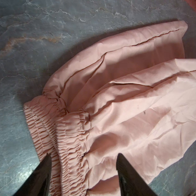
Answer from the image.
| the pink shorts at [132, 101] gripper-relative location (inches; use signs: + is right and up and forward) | [2.9, 0.4, 3.2] |
